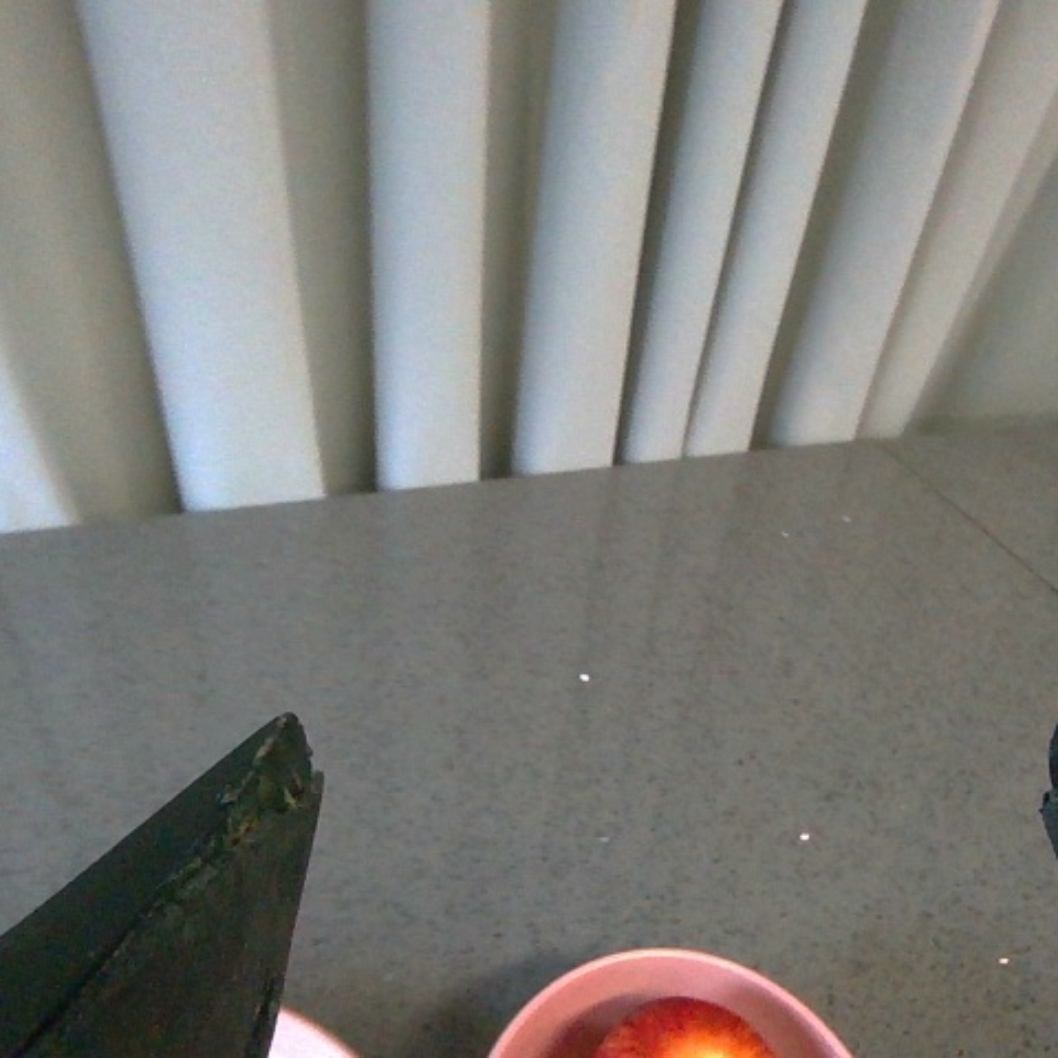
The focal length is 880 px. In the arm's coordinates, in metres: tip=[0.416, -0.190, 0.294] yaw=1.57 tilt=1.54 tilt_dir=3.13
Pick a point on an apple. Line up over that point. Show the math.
Apple: at (677, 1026)
Spot straight below the gripper: below the picture
Offset right in the picture ≈ 0.050 m
Offset up in the picture ≈ 0.080 m
Picture right, in the arm's axes = (cos(yaw), sin(yaw)) = (cos(1.57), sin(1.57)) = (0.001, 1.000)
Picture up, in the arm's axes = (-sin(yaw), cos(yaw)) = (-1.000, 0.001)
Move = offset right · picture right + offset up · picture up = 0.050 · (0.001, 1.000) + 0.080 · (-1.000, 0.001) = (-0.080, 0.050) m
Target = tip + move = (0.416, -0.190) + (-0.080, 0.050) = (0.336, -0.140) m
Length of the move = √((-0.080)² + 0.050²) = 0.094 m
Lined up already (within 0.02 m)? 0.094 ≥ 0.02, so no
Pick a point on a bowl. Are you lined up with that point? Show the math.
Bowl: at (583, 1003)
Spot straight below the gripper: below the picture
Offset right in the picture ≈ 0.022 m
Offset up in the picture ≈ 0.094 m
Picture right, in the arm's axes = (cos(yaw), sin(yaw)) = (cos(1.57), sin(1.57)) = (0.001, 1.000)
Picture up, in the arm's axes = (-sin(yaw), cos(yaw)) = (-1.000, 0.001)
Move = offset right · picture right + offset up · picture up = 0.022 · (0.001, 1.000) + 0.094 · (-1.000, 0.001) = (-0.094, 0.022) m
Target = tip + move = (0.416, -0.190) + (-0.094, 0.022) = (0.322, -0.168) m
Length of the move = √((-0.094)² + 0.022²) = 0.097 m
Lined up (within 0.02 m)? 0.097 ≥ 0.02, so no
